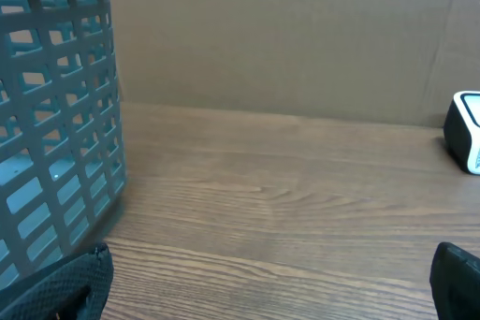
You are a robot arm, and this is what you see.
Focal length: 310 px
Measured sideways from the fingers, the position of the basket seen at column 46, row 174 is 156 mm left.
Depth-wise, along the approach, the basket seen at column 46, row 174 lies in front of the fingers by 114 mm.
